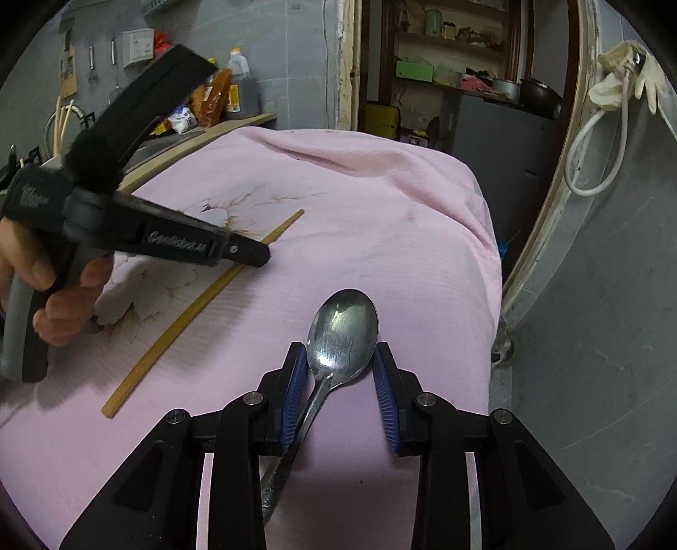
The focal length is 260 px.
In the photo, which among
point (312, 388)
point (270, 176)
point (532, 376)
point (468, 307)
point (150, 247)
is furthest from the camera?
point (532, 376)

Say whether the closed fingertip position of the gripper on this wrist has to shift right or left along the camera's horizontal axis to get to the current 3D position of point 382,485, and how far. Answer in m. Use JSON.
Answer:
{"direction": "right", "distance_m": 0.018}

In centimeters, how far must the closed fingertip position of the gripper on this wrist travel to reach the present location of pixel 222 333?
7.1

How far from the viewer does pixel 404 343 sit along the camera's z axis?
13.5cm

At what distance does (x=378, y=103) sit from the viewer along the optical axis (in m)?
1.454

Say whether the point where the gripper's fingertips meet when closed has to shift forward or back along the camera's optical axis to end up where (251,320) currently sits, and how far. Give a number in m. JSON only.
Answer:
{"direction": "forward", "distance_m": 0.022}

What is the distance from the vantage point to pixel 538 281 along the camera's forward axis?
2.525 ft

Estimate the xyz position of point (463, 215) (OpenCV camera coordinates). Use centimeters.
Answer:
(11.9, -6.3, 21.6)

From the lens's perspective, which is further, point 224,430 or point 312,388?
point 312,388

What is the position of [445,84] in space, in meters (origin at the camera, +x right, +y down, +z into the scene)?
(0.760, -1.375, 1.296)

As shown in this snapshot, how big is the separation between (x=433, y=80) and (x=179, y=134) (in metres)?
1.626

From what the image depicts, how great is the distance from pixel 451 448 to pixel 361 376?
69mm

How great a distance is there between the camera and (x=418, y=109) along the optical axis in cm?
154.3

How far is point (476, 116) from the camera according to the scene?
0.770m

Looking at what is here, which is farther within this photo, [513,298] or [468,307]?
[513,298]

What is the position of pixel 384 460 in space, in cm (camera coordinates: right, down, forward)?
(2.1, 7.7, 9.2)

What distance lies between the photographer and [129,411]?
0.103 m

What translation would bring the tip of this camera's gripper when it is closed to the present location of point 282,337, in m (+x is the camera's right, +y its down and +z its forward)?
(-0.031, -0.006, 0.013)

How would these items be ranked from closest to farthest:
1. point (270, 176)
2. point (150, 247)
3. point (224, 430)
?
point (224, 430) < point (150, 247) < point (270, 176)

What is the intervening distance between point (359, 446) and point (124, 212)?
136 millimetres

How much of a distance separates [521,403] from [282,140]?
1068mm

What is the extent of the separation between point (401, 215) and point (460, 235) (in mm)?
58

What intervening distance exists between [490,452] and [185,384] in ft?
0.479

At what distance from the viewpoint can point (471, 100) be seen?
731 millimetres

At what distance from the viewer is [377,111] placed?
55.19 inches

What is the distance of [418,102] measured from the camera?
1.510 metres

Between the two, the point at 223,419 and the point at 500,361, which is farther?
the point at 500,361
